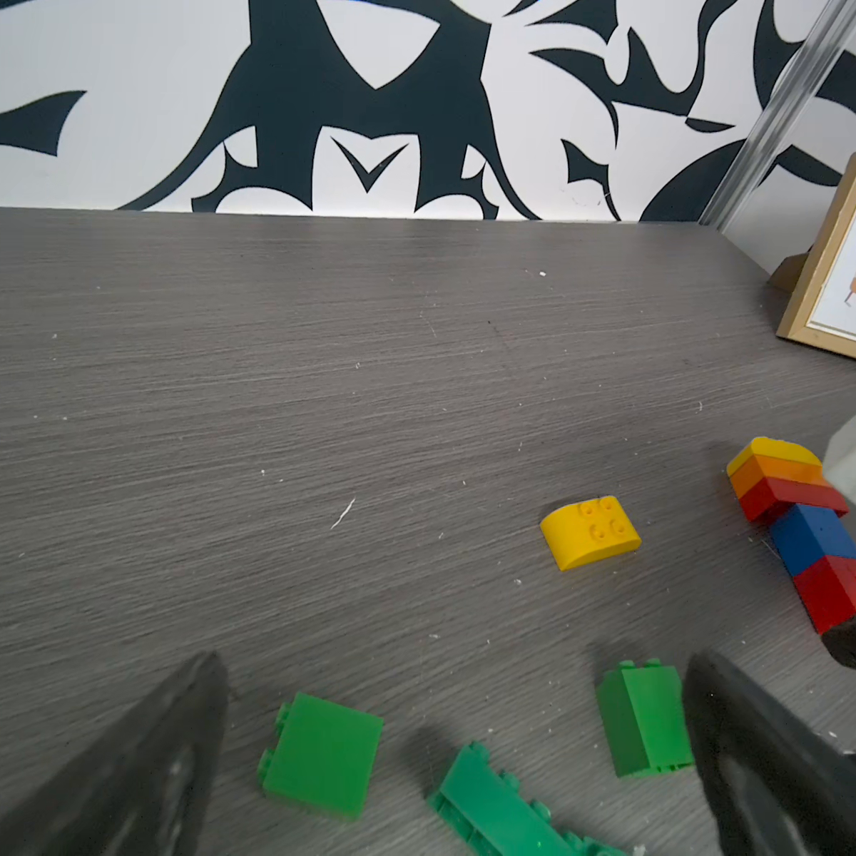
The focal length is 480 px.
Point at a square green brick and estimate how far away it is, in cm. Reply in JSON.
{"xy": [317, 768], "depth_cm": 18.5}
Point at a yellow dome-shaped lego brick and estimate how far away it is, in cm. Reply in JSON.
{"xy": [588, 530], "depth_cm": 30.6}
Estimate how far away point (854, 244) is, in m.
0.56
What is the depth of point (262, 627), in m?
0.24
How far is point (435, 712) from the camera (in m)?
0.24
